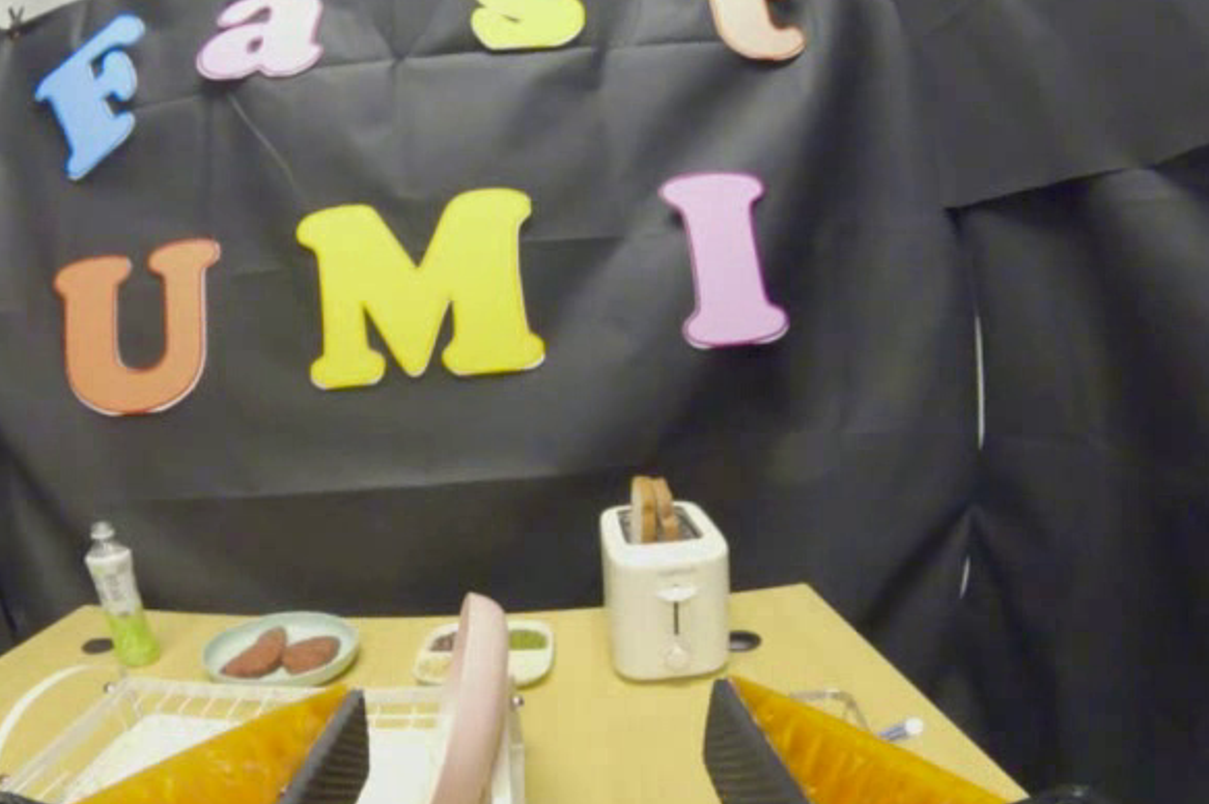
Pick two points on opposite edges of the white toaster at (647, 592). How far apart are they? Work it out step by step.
True size ≈ 12.7 cm
Edge pixels: (603, 595), (728, 587)
Apparent size = √((728 − 603)² + (595 − 587)²) = 125 px
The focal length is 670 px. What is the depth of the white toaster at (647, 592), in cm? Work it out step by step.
Distance = focal length × true size / apparent size = 670 × 12.7 / 125 = 68.1 cm
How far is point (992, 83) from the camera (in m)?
0.714
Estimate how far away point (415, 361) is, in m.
0.976
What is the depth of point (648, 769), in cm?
49.8
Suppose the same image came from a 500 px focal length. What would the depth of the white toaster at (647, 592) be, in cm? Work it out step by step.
Distance = focal length × true size / apparent size = 500 × 12.7 / 125 = 50.8 cm
